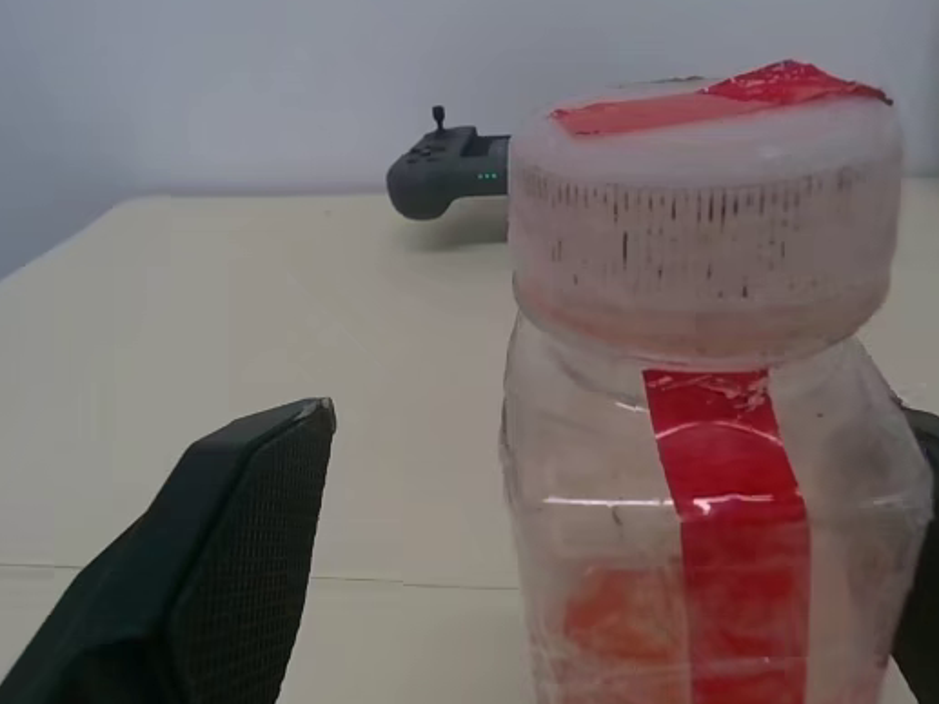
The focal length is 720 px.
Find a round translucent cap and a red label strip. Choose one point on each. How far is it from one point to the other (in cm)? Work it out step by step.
Round translucent cap: at (731, 236), depth ~ 6.0 cm
Red label strip: at (740, 503), depth ~ 6.3 cm
Gap in the image plane ~ 2.3 cm
Depth gap = 6.3 - 6.0 = 0.3 cm
Straight-line distance = sqrt(gap in the image plane**2 + depth gap**2) = sqrt(2.3**2 + 0.3**2) = 2.3 cm
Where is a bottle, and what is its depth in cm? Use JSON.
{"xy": [714, 316], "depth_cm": 6.4}
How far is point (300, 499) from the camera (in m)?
0.085
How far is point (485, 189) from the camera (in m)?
0.425
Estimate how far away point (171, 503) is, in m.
0.067
